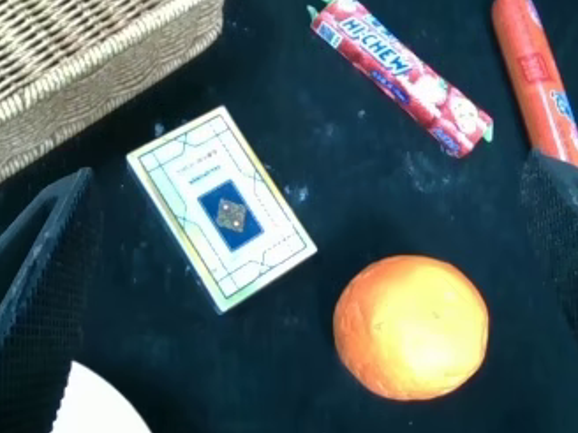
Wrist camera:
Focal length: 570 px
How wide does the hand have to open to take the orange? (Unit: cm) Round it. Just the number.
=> 7
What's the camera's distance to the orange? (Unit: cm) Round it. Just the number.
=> 25
